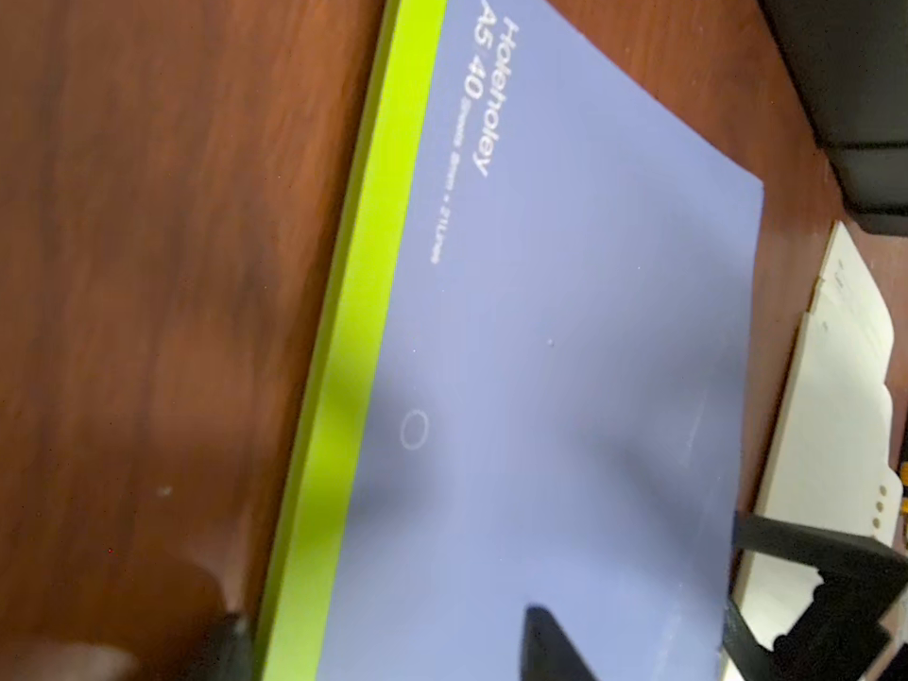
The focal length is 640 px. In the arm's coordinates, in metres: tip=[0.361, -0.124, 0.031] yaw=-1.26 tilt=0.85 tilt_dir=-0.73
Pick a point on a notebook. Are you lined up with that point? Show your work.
Notebook: at (515, 452)
Where the gripper would land if it went straight down: (344, 600)
Error right in the image ~ 0.047 m
Error up in the image ~ 0.011 m
Image right, in the arm's axes = (cos(yaw), sin(yaw)) = (cos(-1.26), sin(-1.26)) = (0.306, -0.952)
Image up, in the arm's axes = (-sin(yaw), cos(yaw)) = (0.952, 0.306)
Move = error right * image right + error up * image up = 0.047 * (0.306, -0.952) + 0.011 * (0.952, 0.306) = (0.025, -0.041) m
New position = tip + move = (0.361, -0.124) + (0.025, -0.041) = (0.386, -0.165) m
Distance to move = sqrt(0.025**2 + (-0.041)**2) = 0.048 m
Lined up (within 0.02 m)? 0.048 >= 0.02, so no
